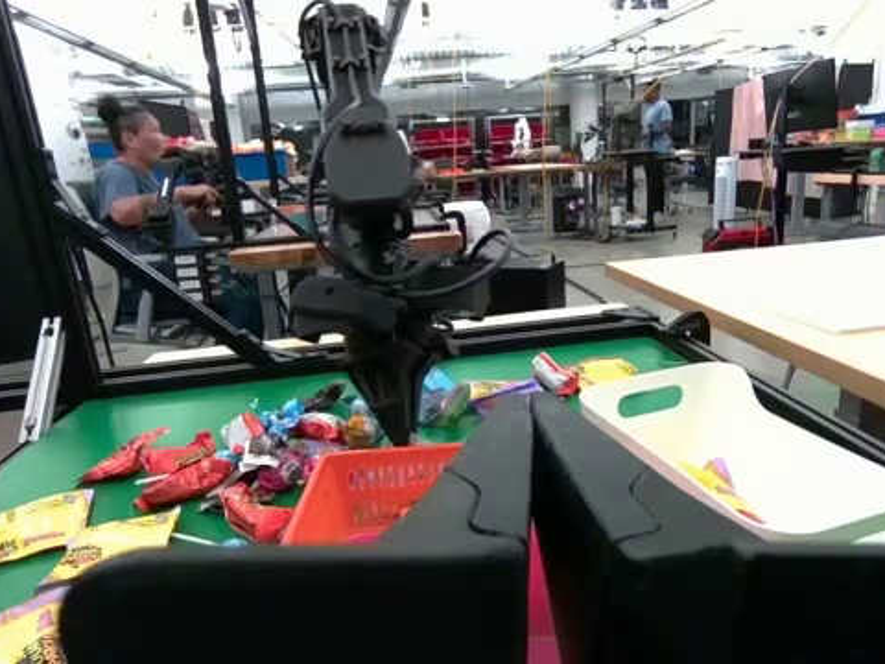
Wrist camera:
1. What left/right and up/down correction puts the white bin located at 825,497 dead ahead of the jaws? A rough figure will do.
Right 9 in, down 7 in
